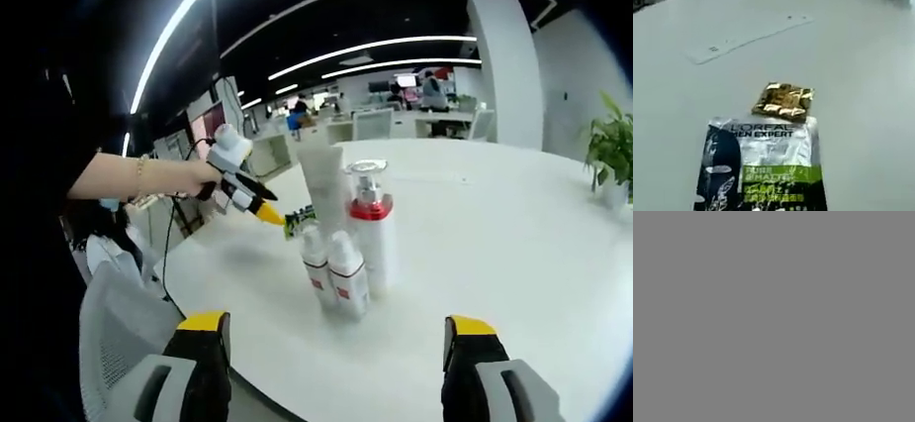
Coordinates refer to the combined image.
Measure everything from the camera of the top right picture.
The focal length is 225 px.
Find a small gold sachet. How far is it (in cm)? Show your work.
Pixel: (784, 100)
Edge pixels: (760, 96), (808, 106)
Apparent size = √((808 − 760)² + (106 − 96)²) = 49 px
Actual size ≈ 6.1 cm
Distance from the camera = focal length × actual size / apparent size = 225 × 6.1 / 49 = 28.0 cm
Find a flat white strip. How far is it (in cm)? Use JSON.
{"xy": [744, 37], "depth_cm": 38.6}
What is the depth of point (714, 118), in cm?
25.0
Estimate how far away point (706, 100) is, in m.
0.273
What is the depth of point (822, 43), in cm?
37.7
